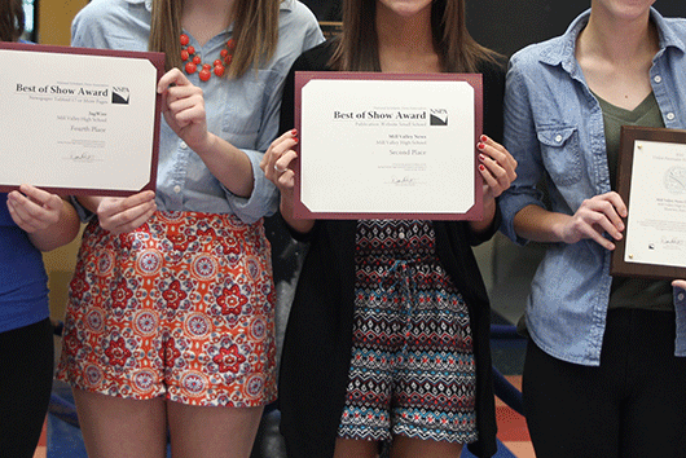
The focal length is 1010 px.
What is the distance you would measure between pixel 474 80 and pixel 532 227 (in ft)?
1.10

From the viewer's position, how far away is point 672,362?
1.95m

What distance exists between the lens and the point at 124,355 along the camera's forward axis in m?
1.94

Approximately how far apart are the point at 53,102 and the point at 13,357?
1.57ft

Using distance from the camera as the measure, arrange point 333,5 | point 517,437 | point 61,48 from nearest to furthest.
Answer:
point 61,48, point 333,5, point 517,437

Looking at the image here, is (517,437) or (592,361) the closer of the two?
(592,361)

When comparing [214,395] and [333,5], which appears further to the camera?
[333,5]

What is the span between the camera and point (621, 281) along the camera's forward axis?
1988 mm

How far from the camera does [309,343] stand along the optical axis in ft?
6.50

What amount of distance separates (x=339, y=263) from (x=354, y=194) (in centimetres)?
14

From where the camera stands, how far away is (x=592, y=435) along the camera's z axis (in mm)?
1959

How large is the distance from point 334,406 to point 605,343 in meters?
0.54

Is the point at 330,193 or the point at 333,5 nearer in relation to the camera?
the point at 330,193

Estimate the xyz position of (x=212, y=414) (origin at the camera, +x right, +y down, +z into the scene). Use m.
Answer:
(-0.25, 0.36, 1.97)

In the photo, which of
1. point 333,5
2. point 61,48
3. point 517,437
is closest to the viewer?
point 61,48

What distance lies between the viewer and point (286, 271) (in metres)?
2.63

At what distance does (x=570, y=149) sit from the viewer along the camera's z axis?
1996mm

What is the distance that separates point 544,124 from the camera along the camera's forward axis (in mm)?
2009

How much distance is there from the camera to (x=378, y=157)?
75.2 inches

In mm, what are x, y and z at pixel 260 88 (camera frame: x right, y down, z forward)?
(-166, -283, 2020)

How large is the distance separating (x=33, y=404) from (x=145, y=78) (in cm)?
65

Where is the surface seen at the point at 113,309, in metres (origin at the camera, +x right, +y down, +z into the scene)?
(-0.44, 0.15, 1.95)

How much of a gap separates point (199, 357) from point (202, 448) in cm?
18
